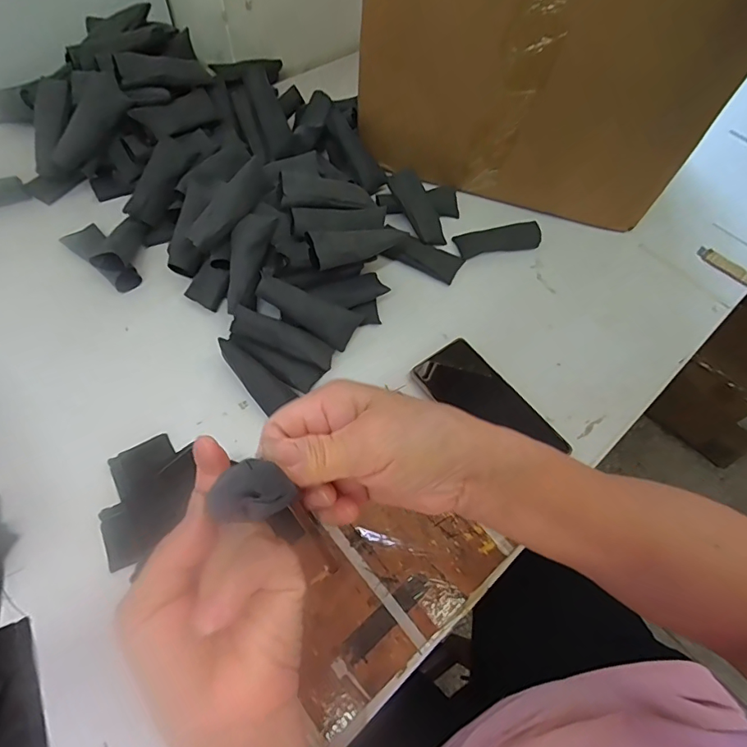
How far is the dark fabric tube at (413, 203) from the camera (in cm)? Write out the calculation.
Edge pixels: (398, 171), (438, 245)
Actual size ≈ 10.4 cm
Size in pixels = √((438 − 398)² + (245 − 171)²) = 84 px
Focal length ≈ 470 px
Depth = focal length × actual size ÷ size in pixels = 470 × 10.4 ÷ 84 = 58.2 cm
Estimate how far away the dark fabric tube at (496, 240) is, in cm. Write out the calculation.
Edge pixels: (456, 247), (541, 233)
Actual size ≈ 10.8 cm
Size in pixels = √((541 − 456)² + (247 − 233)²) = 86 px
Depth = focal length × actual size ÷ size in pixels = 470 × 10.8 ÷ 86 = 59.0 cm
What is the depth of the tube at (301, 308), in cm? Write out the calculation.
Edge pixels: (259, 281), (351, 335)
Actual size ≈ 10.8 cm
Size in pixels = √((351 − 259)² + (335 − 281)²) = 107 px
Depth = focal length × actual size ÷ size in pixels = 470 × 10.8 ÷ 107 = 47.4 cm
